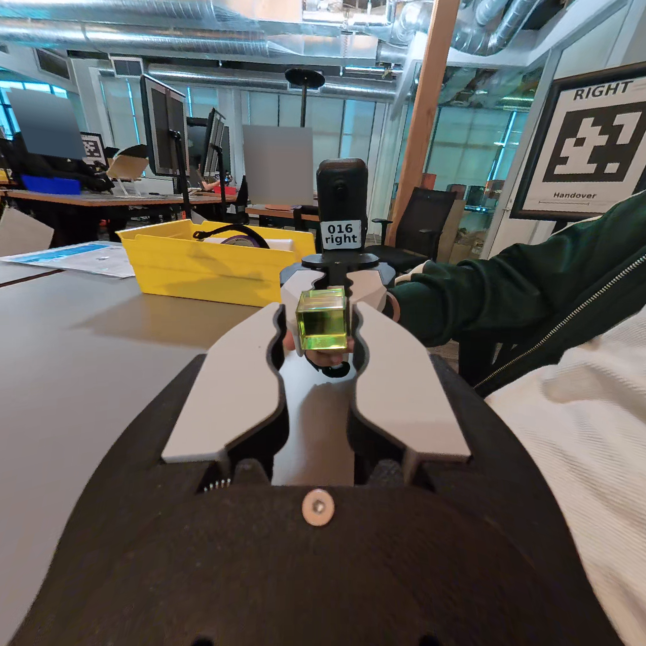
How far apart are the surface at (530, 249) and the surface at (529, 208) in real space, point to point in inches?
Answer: 20.2
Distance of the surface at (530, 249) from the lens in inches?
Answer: 14.4
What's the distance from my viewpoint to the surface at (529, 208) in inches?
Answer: 29.0
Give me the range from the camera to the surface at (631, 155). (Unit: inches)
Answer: 23.5
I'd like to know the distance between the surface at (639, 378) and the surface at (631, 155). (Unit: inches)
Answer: 29.1
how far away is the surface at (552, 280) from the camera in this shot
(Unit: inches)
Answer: 13.2
